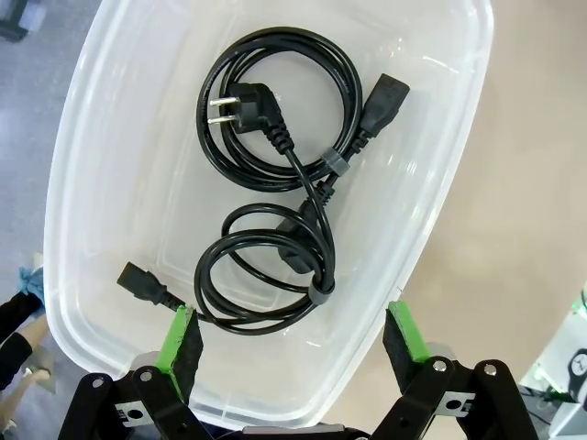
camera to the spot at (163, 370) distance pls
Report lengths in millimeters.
95 mm, roughly.
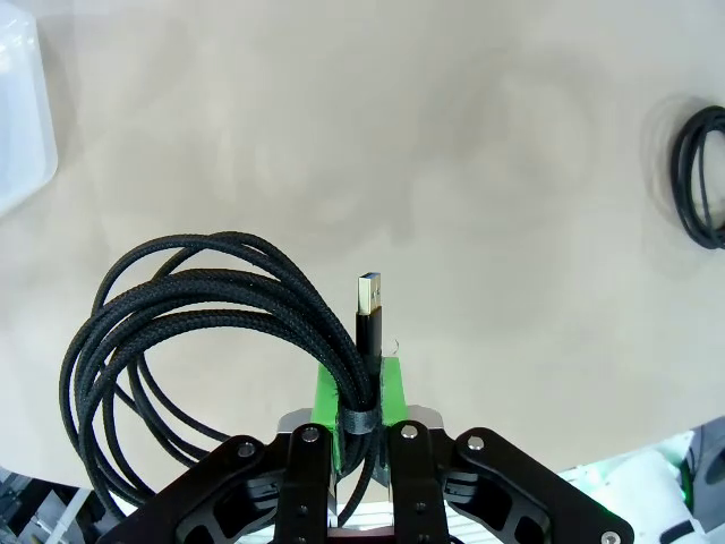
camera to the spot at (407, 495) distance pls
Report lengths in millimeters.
82 mm, roughly.
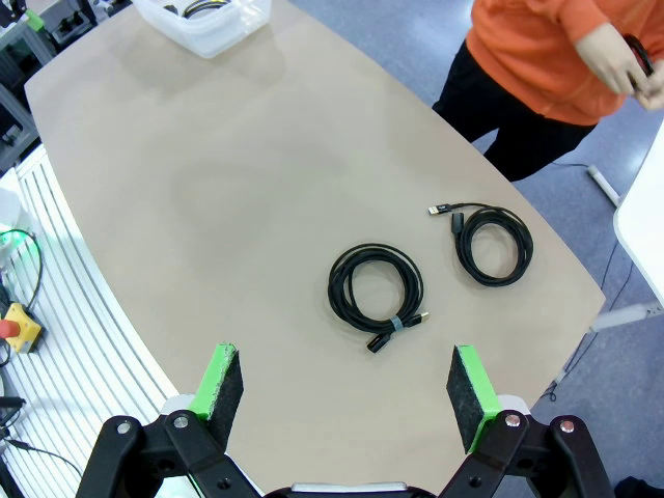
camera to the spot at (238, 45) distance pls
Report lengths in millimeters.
643 mm, roughly.
